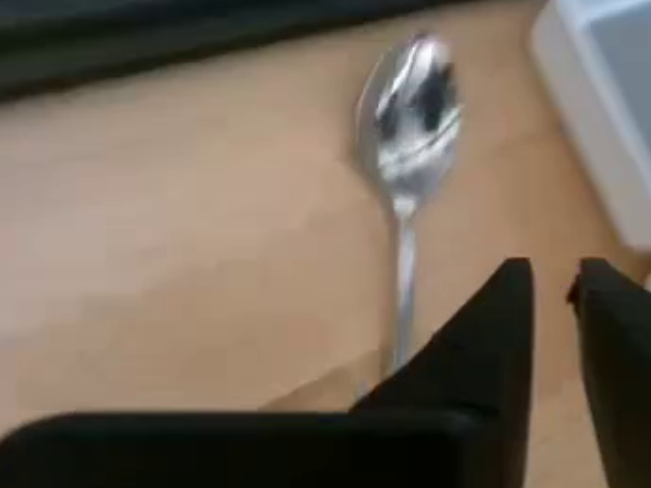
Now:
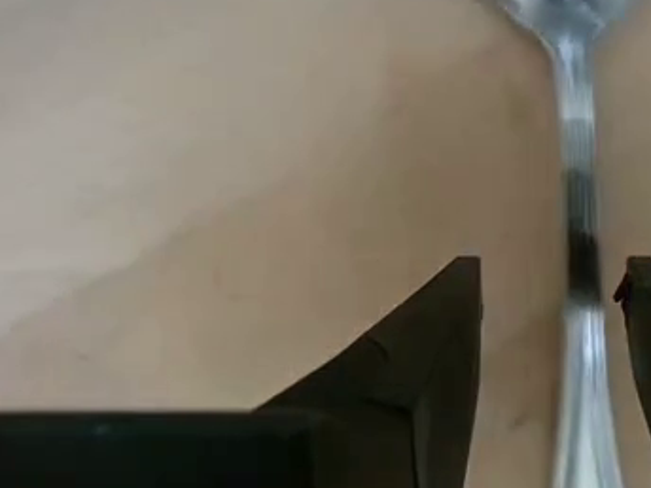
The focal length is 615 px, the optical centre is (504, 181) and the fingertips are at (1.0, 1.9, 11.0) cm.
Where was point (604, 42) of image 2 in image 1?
[422, 210]
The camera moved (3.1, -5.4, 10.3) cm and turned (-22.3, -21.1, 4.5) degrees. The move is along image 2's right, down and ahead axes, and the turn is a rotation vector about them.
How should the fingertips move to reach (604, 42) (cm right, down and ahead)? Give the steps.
Match in image 1: (422, 210)
Lens distortion: small
Without the rotation = (422, 210) rotated by (22.3, 21.1, -4.5) degrees = (649, -45)
Disparity in y = -45 - 42 = -87 px
Pixels from centre = -45 - 181 = -226 px
Depth = (focal length * move down - pixels from centre * move ahead) / disparity = (615 * (-5.4) - (-226) * 10.3) / (-87) = (-3321 - (-2327.8)) / (-87) = -993.2 / (-87) = 11.4 cm
Right of the camera = (x - centre x) * depth / focal length = (604 - 504) * 11.4 / 615 = 1.9 cm
Down from the camera = (y - centre y) * depth / focal length = (42 - 181) * 11.4 / 615 = -2.6 cm
Offset = (right, down, depth) - fingertips = (1.9, -2.6, 11.4) - (1.0, 1.9, 11.0) = (0.9, -4.5, 0.4) cm
Is that point where the fingertips would close? no
